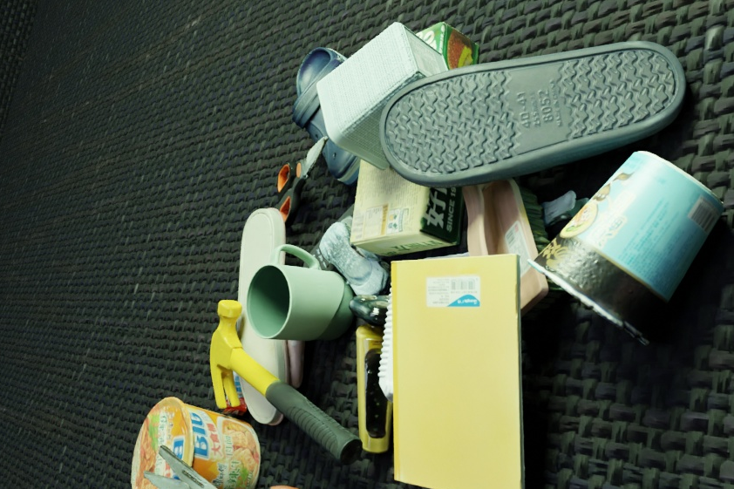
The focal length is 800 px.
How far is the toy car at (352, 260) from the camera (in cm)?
91.5
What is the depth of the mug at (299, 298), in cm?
92.0
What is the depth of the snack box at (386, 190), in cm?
87.8
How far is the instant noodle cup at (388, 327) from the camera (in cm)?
77.8
